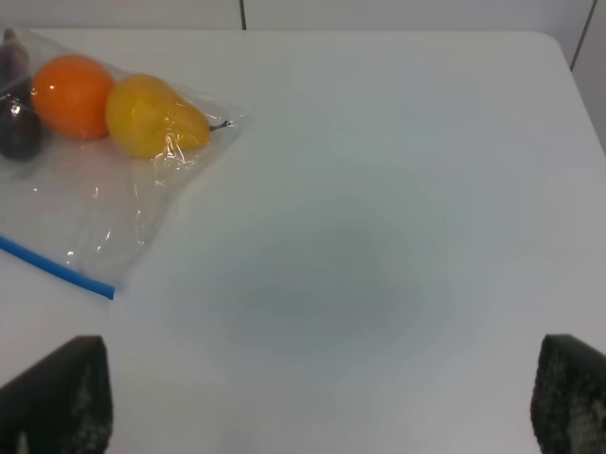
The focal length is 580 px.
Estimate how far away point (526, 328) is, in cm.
41.9
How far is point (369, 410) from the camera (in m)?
0.39
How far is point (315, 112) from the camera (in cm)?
58.2
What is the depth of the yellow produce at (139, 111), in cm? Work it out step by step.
Actual span ≈ 8.3 cm
Edge pixels: (112, 88), (185, 151)
Span in the image = √((185 - 112)² + (151 - 88)²) = 96 px
Depth = focal length · actual span / span in the image = 580 · 8.3 / 96 = 50.1 cm
